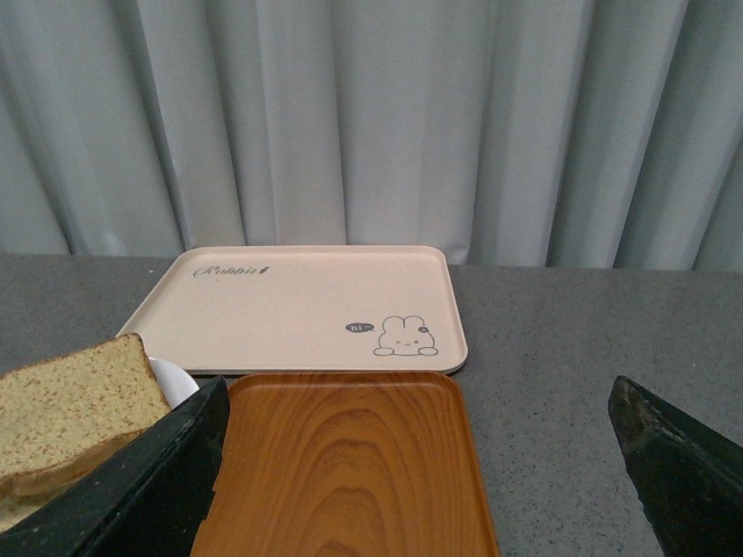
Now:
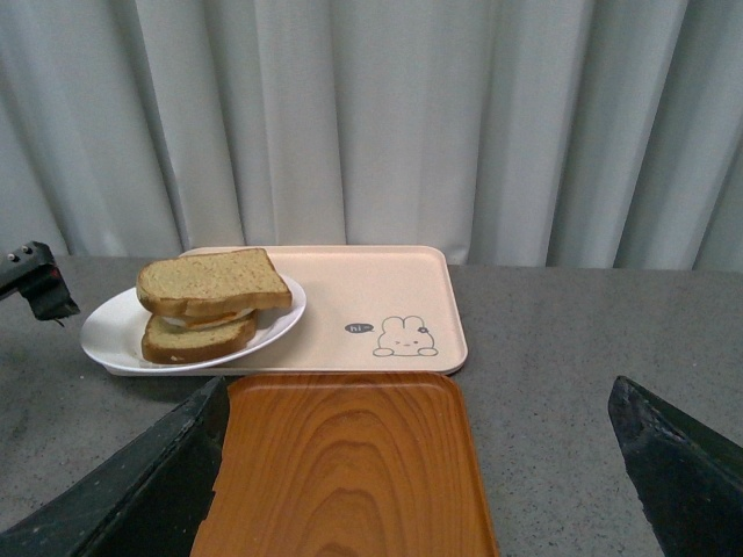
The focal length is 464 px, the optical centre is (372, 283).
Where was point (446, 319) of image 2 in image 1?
[446, 319]
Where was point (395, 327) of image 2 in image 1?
[395, 327]
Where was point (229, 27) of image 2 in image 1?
[230, 27]
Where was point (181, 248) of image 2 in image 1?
[182, 248]
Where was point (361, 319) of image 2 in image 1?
[362, 319]
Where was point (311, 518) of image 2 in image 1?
[312, 516]
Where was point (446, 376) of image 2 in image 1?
[446, 375]
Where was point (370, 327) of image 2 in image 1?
[371, 327]
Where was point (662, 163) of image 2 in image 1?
[662, 163]
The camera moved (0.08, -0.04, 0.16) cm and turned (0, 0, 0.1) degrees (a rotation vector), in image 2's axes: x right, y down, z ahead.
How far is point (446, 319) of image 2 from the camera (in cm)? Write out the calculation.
Same point in image 1: (446, 319)
Lens distortion: small
Without the rotation = (446, 319) rotated by (0, 0, -0.1) degrees = (446, 319)
Shift in x = 446 - 446 = 0 px, too small to triangulate
Estimated depth ≈ 53.7 cm
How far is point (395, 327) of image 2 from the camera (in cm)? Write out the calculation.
Same point in image 1: (395, 327)
Lens distortion: small
Without the rotation = (395, 327) rotated by (0, 0, -0.1) degrees = (395, 327)
Shift in x = 395 - 395 = 0 px, too small to triangulate
Estimated depth ≈ 52.6 cm
